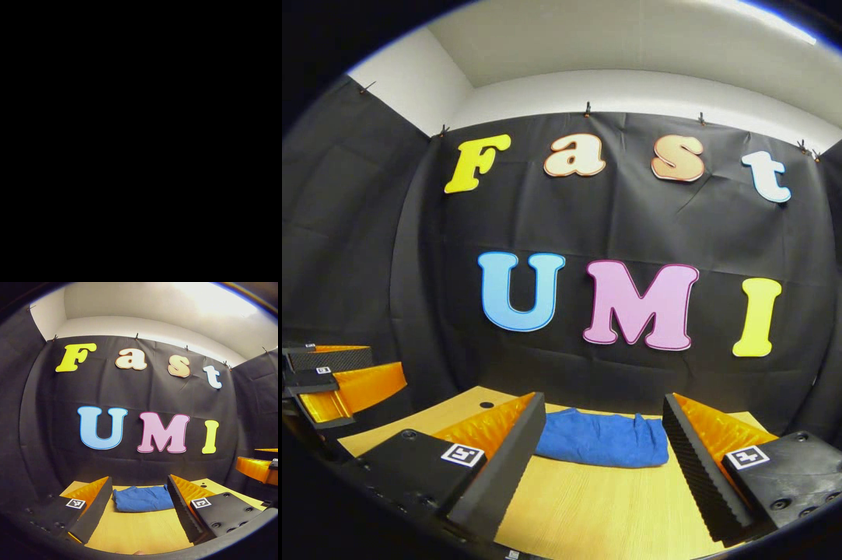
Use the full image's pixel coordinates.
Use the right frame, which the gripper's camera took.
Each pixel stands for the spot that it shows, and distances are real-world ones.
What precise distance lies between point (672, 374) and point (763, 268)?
0.50 metres

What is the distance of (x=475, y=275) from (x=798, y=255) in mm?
1169

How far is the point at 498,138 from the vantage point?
84.7 cm

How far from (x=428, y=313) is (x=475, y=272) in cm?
30.9

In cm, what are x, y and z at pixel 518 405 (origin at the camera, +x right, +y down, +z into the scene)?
(-2.8, 8.2, 12.6)

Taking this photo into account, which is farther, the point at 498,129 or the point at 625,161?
the point at 498,129

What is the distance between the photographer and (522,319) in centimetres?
83.9

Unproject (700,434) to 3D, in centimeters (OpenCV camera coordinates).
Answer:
(5.9, 8.0, 7.7)

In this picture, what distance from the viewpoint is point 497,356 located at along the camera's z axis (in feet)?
2.94

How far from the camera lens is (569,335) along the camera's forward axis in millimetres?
798

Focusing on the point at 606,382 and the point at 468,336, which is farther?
the point at 468,336

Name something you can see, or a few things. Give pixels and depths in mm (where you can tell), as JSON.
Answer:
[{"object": "blue garment", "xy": [603, 440], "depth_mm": 565}, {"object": "wooden table", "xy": [593, 506]}]

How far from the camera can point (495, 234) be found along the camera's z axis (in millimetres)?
864

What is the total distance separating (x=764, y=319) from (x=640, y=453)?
61.0 centimetres

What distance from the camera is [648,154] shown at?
70.4 cm

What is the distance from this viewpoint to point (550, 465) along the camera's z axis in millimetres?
453

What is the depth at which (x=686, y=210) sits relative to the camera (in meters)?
0.67
